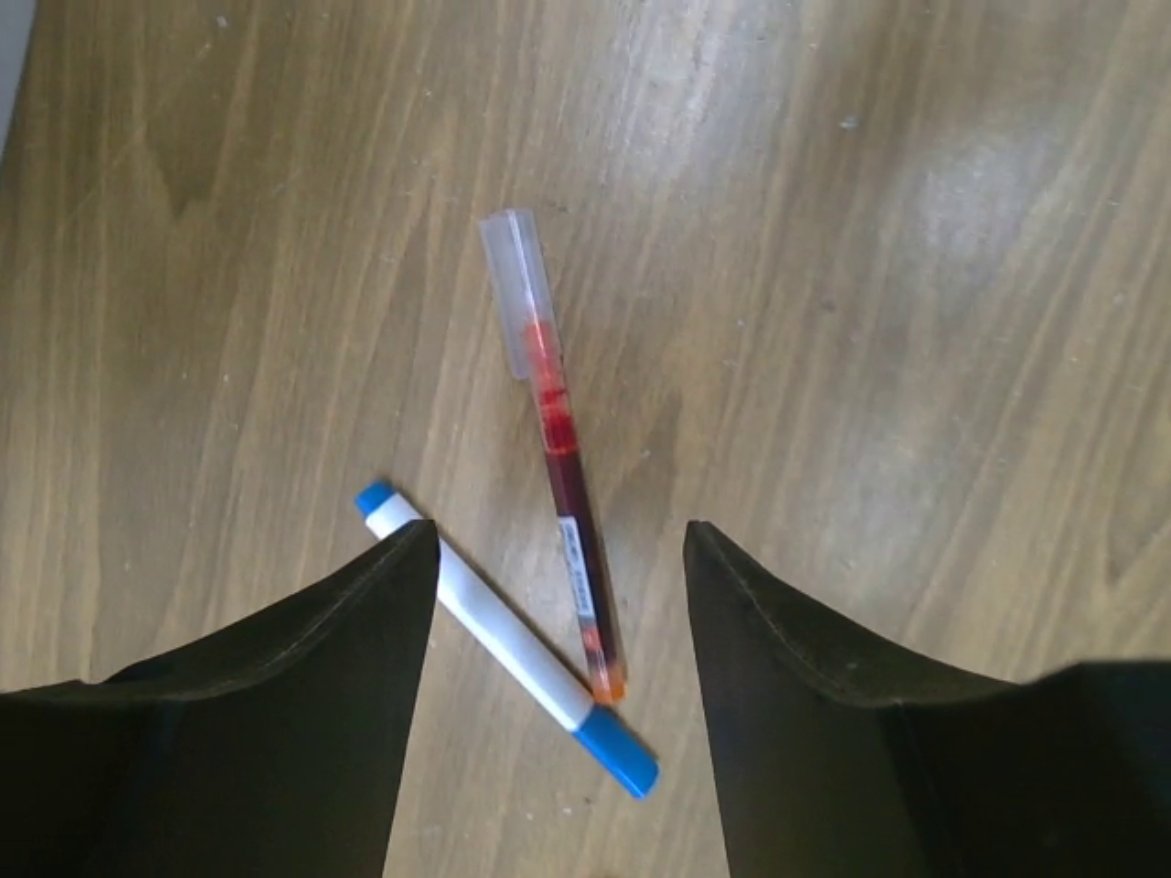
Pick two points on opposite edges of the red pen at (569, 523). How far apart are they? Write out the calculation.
Actual size ≈ 14.2 cm
Edges: (504, 210), (607, 703)
Apparent size = √((607 − 504)² + (703 − 210)²) = 504 px
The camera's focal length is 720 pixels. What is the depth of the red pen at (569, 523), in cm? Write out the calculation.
Distance from the camera = focal length × actual size / apparent size = 720 × 14.2 / 504 = 20.3 cm
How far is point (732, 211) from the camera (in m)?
0.188
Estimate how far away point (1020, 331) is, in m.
0.186
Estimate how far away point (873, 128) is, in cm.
18.1
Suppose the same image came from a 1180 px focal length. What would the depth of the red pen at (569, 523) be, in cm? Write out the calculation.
Distance from the camera = focal length × actual size / apparent size = 1180 × 14.2 / 504 = 33.2 cm
